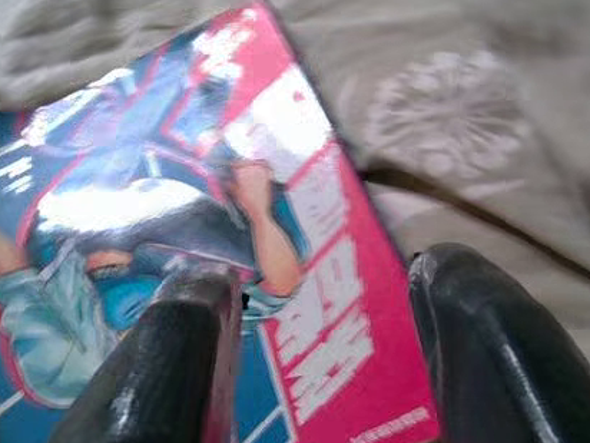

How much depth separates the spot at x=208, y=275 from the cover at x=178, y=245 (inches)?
4.5 inches
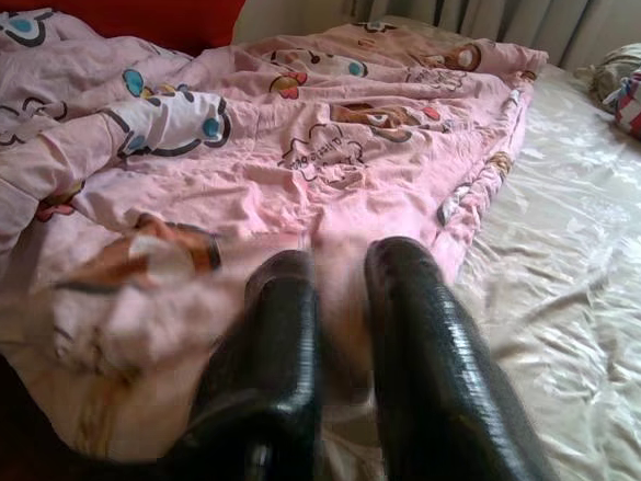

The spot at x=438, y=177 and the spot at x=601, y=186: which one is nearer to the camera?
The spot at x=438, y=177
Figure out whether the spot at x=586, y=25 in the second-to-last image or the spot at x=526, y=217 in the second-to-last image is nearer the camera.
The spot at x=586, y=25 in the second-to-last image
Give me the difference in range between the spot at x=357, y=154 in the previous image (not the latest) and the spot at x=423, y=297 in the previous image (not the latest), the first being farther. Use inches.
4.2 inches
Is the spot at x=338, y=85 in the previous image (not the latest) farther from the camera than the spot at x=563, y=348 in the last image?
No
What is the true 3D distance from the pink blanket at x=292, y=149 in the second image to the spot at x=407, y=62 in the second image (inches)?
22.2 inches
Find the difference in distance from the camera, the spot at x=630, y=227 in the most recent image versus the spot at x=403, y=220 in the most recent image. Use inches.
5.0 inches
